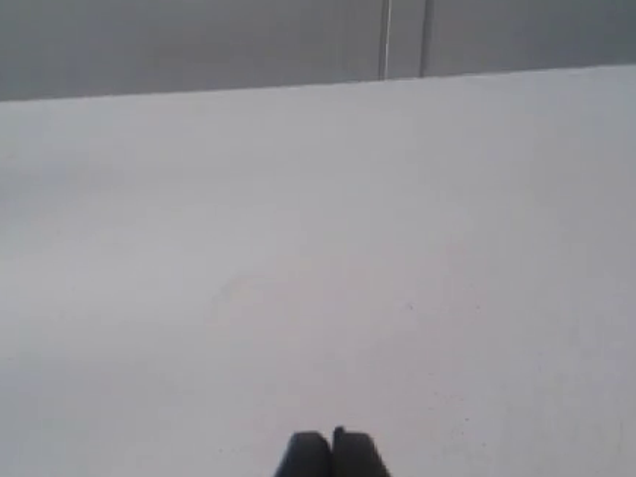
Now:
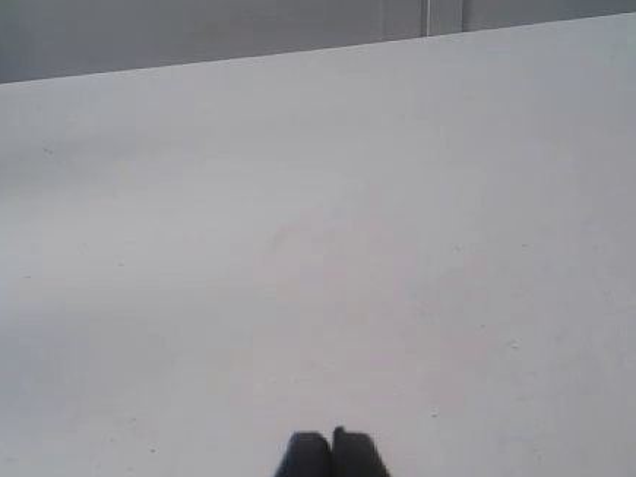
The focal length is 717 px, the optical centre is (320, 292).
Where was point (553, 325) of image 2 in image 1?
[507, 393]
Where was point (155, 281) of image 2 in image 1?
[101, 332]
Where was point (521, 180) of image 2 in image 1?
[477, 236]
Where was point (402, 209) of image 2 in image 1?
[359, 262]
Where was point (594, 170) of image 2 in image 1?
[548, 229]
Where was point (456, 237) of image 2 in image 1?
[413, 295]
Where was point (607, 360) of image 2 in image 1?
[560, 433]
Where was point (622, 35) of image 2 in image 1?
[575, 90]
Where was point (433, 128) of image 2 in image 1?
[391, 176]
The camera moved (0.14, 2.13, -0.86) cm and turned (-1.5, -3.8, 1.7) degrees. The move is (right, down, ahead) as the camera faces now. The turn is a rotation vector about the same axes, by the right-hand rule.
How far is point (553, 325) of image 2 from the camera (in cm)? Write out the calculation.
Same point in image 1: (507, 393)
Lens distortion: small
Corrected for the turn = (507, 393) rotated by (1.5, 3.8, -1.7) degrees = (561, 369)
Shift in y = 369 - 325 = 44 px
Pixels from centre = 369 - 292 = 77 px
Depth = (focal length × move down - pixels from centre × move ahead) / shift = (717 × 2.13 - 77 × (-0.86)) / 44 = (1527.21 - (-66.22)) / 44 = 1593.43 / 44 = 36.2 cm
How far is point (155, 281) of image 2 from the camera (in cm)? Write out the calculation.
Same point in image 1: (101, 332)
Lens distortion: small
Corrected for the turn = (101, 332) rotated by (1.5, 3.8, -1.7) degrees = (153, 318)
Shift in y = 318 - 281 = 37 px
Pixels from centre = 318 - 292 = 26 px
Depth = (focal length × move down - pixels from centre × move ahead) / shift = (717 × 2.13 - 26 × (-0.86)) / 37 = (1527.21 - (-22.36)) / 37 = 1549.57 / 37 = 41.9 cm
